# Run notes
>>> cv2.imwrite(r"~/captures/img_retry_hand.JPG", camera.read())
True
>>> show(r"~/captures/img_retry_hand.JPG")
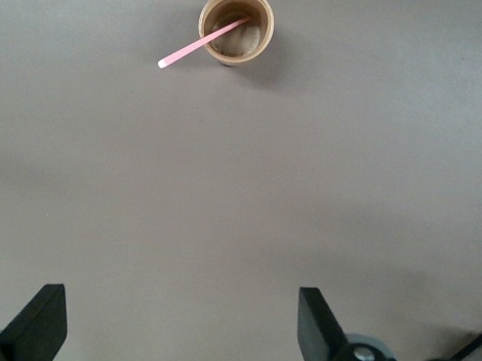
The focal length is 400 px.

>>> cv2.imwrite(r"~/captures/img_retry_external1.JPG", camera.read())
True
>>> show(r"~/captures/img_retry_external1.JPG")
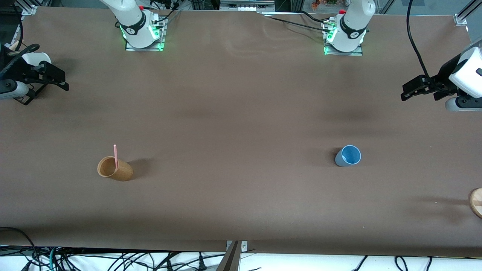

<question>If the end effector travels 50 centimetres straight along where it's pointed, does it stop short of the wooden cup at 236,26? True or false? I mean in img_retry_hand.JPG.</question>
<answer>false</answer>
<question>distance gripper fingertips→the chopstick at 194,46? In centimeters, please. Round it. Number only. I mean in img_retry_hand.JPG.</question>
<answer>30</answer>
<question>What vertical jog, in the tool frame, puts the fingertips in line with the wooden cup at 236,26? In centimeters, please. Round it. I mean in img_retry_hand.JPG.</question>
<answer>up: 18</answer>
